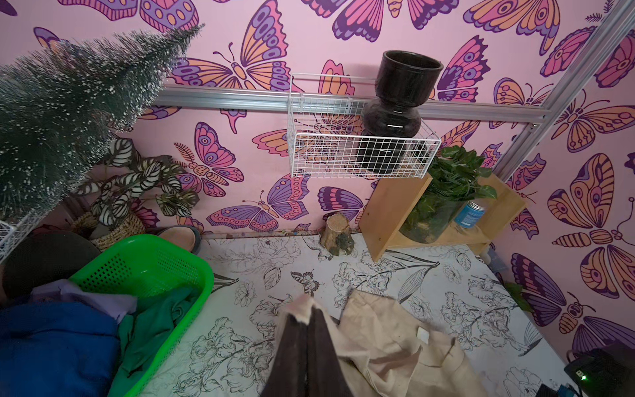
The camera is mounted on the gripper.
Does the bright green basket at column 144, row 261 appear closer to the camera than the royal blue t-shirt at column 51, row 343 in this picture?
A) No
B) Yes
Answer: A)
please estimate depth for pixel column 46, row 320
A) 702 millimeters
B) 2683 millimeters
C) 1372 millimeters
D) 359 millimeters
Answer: D)
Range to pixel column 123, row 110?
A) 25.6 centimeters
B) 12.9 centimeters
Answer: A)
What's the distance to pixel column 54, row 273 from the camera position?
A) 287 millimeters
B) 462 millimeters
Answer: B)
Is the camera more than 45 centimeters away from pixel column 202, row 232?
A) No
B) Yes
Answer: B)
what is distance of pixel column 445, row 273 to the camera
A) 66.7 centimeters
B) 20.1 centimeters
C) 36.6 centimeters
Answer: A)
